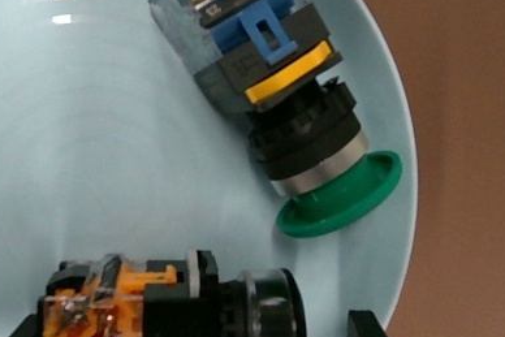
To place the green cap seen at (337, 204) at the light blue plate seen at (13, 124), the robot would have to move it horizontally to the left in the image.
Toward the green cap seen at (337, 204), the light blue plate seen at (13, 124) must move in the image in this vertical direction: down.
